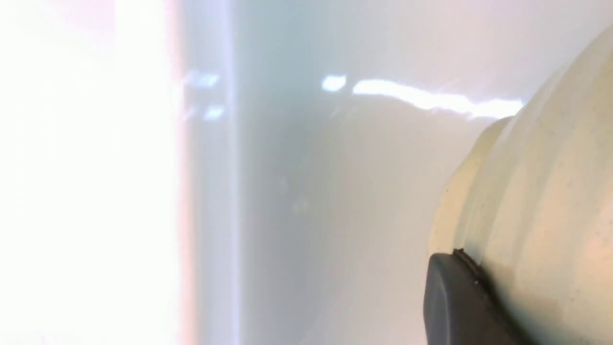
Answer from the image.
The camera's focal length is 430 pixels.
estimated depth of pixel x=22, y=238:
27.2 cm
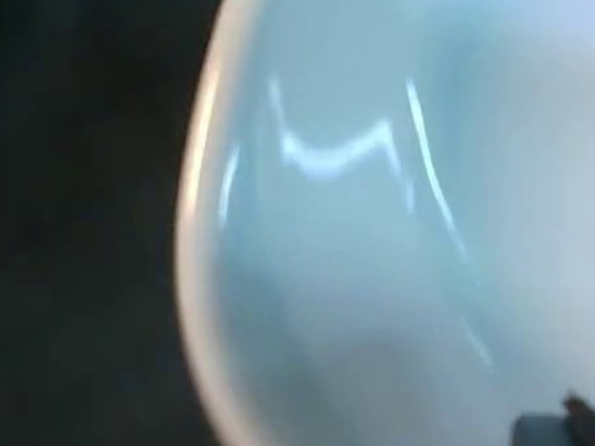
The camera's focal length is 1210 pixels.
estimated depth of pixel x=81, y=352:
16.8 cm
